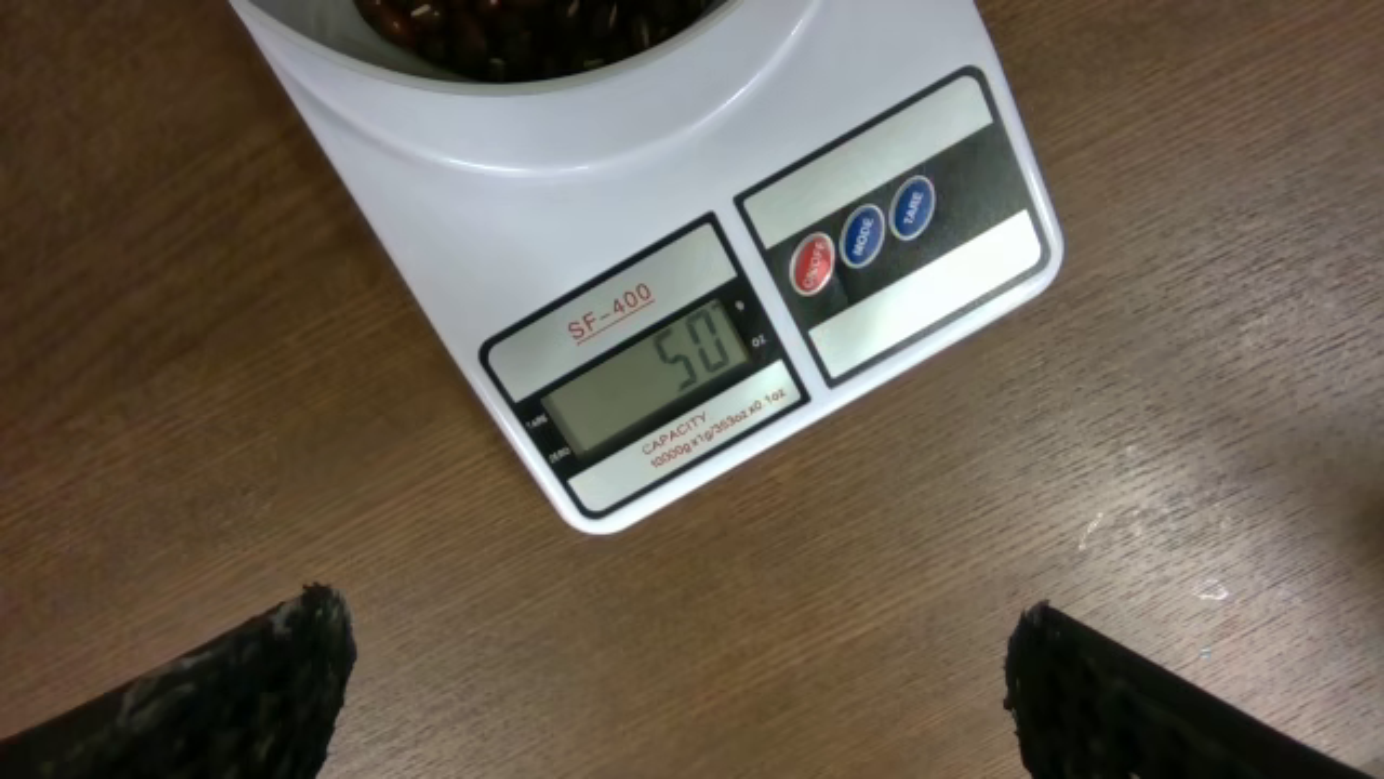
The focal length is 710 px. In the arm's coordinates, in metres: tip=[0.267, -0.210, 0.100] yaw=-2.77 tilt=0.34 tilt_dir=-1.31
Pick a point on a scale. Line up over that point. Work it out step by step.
Scale: pixel (866, 282)
Spot straight below the gripper: (676, 477)
Gap right in the picture ≈ 0.048 m
Gap up in the picture ≈ 0.052 m
Picture right, in the arm's axes = (cos(yaw), sin(yaw)) = (cos(-2.77), sin(-2.77)) = (-0.932, -0.363)
Picture up, in the arm's axes = (-sin(yaw), cos(yaw)) = (0.363, -0.932)
Move = gap right × picture right + gap up × picture up = 0.048 × (-0.932, -0.363) + 0.052 × (0.363, -0.932) = (-0.026, -0.066) m
Goal = tip + move = (0.267, -0.210) + (-0.026, -0.066) = (0.241, -0.276) m
Length of the move = √((-0.026)² + (-0.066)²) = 0.071 m
Lined up before the move (within 0.02 m)? 0.071 ≥ 0.02, so no
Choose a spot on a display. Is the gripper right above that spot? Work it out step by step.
Display: pixel (660, 401)
Spot straight below the gripper: (676, 477)
Gap right in the picture ≈ -0.004 m
Gap up in the picture ≈ 0.021 m
Picture right, in the arm's axes = (cos(yaw), sin(yaw)) = (cos(-2.77), sin(-2.77)) = (-0.932, -0.363)
Picture up, in the arm's axes = (-sin(yaw), cos(yaw)) = (0.363, -0.932)
Move = gap right × picture right + gap up × picture up = -0.004 × (-0.932, -0.363) + 0.021 × (0.363, -0.932) = (0.011, -0.018) m
Goal = tip + move = (0.267, -0.210) + (0.011, -0.018) = (0.278, -0.228) m
Length of the move = √(0.011² + (-0.018)²) = 0.021 m
Lined up (within 0.02 m)? 0.021 ≥ 0.02, so no
